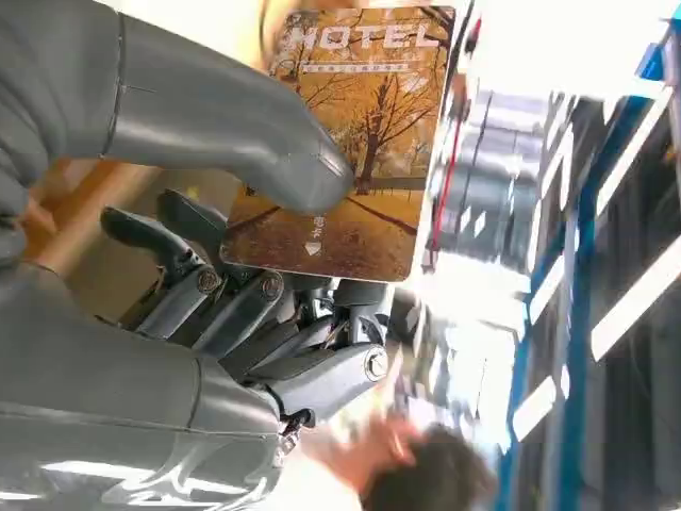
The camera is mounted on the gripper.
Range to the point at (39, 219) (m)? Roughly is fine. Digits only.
0.3

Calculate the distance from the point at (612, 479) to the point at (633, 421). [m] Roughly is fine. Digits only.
0.4

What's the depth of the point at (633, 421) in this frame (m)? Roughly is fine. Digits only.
3.1

